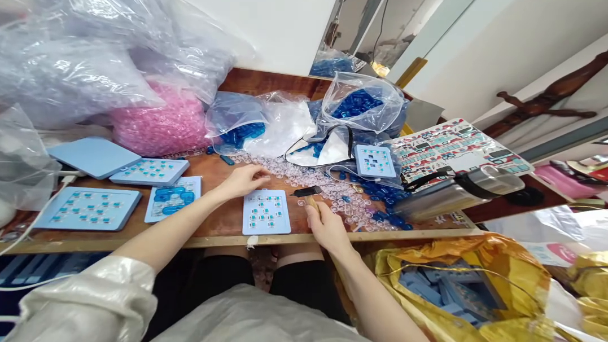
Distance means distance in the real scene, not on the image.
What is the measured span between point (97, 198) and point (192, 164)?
20.7 cm

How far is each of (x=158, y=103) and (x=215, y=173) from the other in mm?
245

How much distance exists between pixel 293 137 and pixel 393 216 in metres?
0.41

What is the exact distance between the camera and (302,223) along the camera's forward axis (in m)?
0.42

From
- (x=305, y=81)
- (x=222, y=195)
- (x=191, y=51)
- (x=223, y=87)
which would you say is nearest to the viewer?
(x=222, y=195)

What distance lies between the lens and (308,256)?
0.47 metres

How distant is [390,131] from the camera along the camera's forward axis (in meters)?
0.63

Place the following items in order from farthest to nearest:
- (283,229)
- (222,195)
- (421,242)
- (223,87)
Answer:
(223,87) → (421,242) → (283,229) → (222,195)

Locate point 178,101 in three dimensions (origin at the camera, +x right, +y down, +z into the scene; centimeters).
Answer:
(-29.6, -21.8, 37.6)

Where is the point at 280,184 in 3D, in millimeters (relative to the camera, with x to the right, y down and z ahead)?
(-64, 49, 479)

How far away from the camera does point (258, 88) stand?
2.206 ft

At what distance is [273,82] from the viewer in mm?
669

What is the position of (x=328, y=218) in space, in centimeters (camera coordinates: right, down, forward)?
(4.2, 11.4, 34.1)

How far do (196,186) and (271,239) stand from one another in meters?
0.23

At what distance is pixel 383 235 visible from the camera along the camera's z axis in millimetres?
452

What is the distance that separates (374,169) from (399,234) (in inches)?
8.36

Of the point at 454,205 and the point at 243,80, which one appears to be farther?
the point at 243,80

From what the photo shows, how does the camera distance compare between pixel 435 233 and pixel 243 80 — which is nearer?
pixel 435 233

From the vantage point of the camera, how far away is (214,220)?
368mm

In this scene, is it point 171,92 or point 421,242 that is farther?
point 421,242

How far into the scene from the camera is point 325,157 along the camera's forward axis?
552 mm

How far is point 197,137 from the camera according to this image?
435mm

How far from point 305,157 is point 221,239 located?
1.210ft
